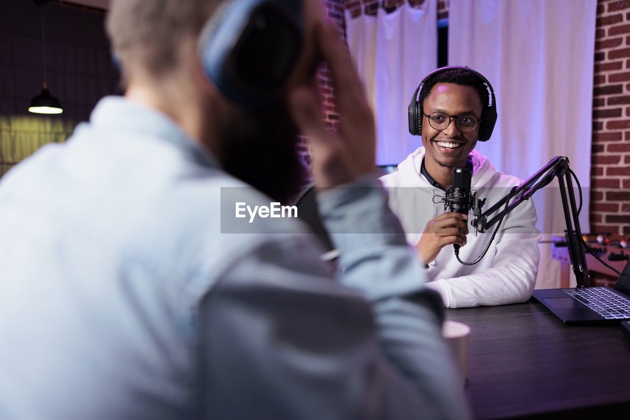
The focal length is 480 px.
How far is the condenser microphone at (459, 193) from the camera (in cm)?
130.4
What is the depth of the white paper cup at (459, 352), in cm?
66.0
